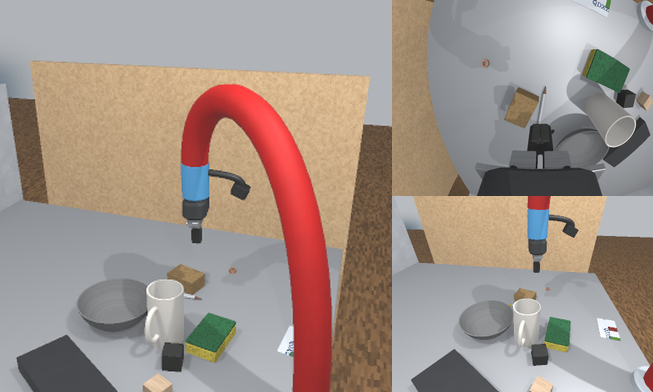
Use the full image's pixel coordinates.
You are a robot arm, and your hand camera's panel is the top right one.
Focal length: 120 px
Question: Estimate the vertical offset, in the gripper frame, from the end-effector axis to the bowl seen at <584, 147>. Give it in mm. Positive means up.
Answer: -173

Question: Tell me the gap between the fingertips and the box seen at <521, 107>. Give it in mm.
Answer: 116

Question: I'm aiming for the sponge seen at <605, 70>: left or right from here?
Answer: right

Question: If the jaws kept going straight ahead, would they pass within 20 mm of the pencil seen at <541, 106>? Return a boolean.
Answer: False

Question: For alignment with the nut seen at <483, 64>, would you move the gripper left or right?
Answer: left

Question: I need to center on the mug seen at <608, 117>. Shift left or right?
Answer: right

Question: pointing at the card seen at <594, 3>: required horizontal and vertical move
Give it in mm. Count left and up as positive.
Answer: (-117, 207)

